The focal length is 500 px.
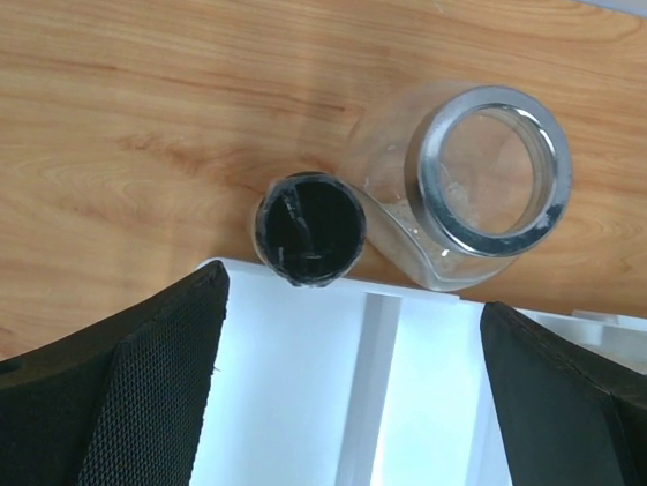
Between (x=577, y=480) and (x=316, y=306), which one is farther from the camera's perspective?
(x=316, y=306)

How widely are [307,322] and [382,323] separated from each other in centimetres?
4.4

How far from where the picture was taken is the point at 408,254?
9.04 inches

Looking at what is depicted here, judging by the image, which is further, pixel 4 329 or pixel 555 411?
pixel 4 329

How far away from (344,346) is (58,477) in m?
0.226

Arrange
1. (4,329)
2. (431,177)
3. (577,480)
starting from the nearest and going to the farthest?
(577,480) < (431,177) < (4,329)

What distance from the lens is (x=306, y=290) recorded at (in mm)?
283

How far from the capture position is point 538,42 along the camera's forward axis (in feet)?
1.013

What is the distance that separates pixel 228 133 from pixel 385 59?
102 millimetres

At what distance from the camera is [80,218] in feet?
0.875

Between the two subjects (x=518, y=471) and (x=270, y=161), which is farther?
(x=270, y=161)

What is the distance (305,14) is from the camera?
28.5 cm

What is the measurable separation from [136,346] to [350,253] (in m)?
0.098

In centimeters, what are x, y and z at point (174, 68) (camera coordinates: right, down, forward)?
(-8.0, -9.4, 27.4)

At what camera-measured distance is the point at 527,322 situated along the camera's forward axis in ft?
0.388

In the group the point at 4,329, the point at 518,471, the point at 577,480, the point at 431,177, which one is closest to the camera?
the point at 577,480

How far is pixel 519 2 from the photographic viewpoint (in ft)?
1.005

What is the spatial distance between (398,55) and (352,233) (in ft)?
0.524

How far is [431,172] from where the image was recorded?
0.188m

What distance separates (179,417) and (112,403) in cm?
3.3

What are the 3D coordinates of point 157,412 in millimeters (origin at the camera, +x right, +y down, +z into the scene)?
(-33, 34, 101)

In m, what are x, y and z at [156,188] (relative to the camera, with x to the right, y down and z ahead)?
(-0.089, -0.029, 0.273)

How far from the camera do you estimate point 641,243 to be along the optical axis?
0.323 meters
